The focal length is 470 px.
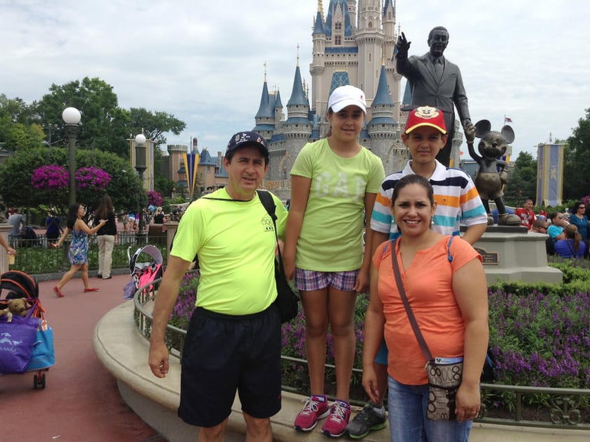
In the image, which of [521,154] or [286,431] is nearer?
[286,431]

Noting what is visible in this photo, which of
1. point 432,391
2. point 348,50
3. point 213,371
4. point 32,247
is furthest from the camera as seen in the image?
point 348,50

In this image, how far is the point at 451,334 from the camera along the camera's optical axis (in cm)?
177

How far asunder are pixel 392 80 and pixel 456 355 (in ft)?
202

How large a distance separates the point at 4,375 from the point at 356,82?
59.3 metres

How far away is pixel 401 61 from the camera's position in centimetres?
424

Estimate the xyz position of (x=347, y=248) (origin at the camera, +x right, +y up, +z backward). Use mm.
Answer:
(273, -144, -2484)

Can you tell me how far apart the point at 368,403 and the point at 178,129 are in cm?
6052

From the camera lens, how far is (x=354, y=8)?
63181mm

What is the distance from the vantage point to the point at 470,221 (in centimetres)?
230

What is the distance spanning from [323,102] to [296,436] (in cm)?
5955

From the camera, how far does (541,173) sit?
29.0 meters

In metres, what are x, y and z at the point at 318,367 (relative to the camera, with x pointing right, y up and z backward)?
(0.13, -0.80, -2.60)

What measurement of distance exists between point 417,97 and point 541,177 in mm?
27643

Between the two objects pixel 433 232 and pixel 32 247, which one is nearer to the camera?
pixel 433 232

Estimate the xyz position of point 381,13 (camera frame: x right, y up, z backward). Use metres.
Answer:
(10.98, 26.32, -60.15)

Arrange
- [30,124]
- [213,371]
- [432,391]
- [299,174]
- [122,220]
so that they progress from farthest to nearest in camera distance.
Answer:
[30,124]
[122,220]
[299,174]
[213,371]
[432,391]

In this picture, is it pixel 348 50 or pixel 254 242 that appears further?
pixel 348 50

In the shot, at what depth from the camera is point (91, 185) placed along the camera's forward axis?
12.5 metres

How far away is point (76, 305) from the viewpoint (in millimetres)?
6913

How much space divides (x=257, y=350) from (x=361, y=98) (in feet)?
4.43

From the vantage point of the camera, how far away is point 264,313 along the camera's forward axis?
7.30 feet

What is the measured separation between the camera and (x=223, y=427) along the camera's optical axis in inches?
86.0
